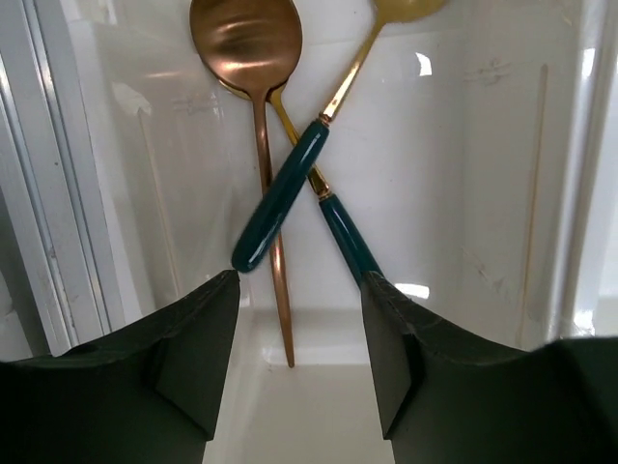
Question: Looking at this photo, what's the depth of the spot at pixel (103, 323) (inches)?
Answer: Depth: 10.8 in.

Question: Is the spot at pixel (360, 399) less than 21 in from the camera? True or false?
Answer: True

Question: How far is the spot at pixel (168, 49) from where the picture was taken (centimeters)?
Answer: Its depth is about 14.7 cm.

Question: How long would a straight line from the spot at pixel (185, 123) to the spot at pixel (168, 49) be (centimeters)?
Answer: Estimated: 2.8 cm.

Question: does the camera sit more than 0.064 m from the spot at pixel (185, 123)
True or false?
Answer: True

